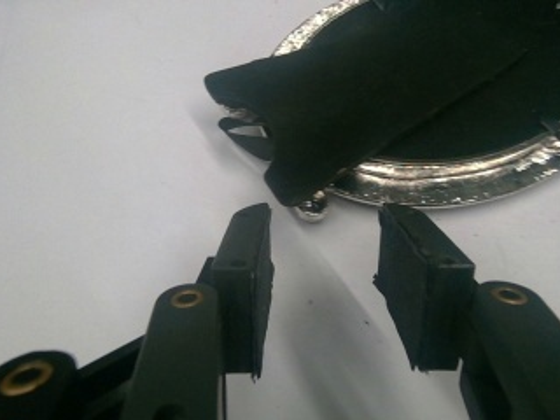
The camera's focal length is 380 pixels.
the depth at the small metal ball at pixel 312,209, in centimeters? 11.6 centimeters
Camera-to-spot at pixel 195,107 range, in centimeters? 16.2 centimeters
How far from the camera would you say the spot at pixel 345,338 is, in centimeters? 11.4 centimeters
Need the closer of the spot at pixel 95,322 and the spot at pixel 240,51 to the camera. the spot at pixel 95,322
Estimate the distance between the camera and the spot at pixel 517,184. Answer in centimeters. 10.9 centimeters
